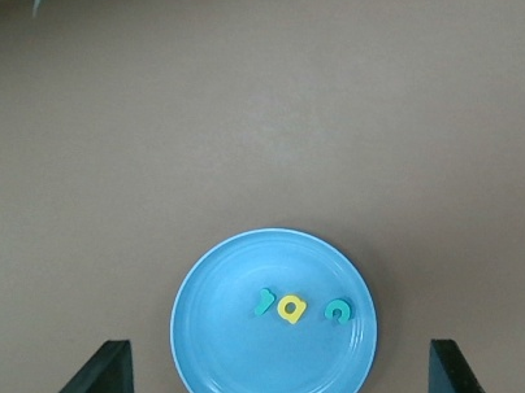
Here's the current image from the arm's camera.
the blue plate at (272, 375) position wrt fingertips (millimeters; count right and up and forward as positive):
[-32, -180, 318]
